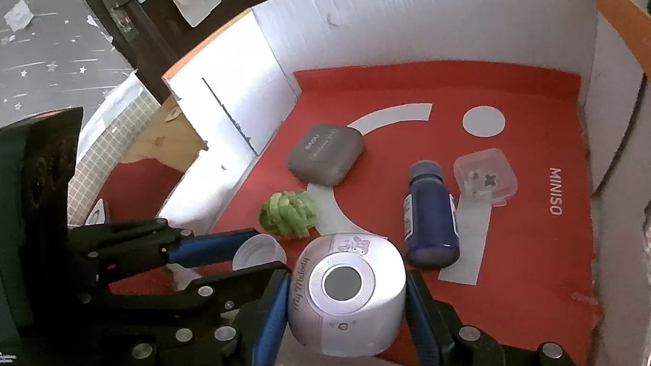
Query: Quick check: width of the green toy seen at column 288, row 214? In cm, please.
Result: Approx. 3.6 cm
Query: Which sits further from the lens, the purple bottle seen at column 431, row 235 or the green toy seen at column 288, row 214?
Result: The green toy
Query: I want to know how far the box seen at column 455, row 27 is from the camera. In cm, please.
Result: Approx. 17.0 cm
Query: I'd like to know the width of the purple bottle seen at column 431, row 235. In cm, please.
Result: Approx. 2.6 cm
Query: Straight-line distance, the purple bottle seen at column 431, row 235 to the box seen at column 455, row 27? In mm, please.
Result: Approx. 152 mm
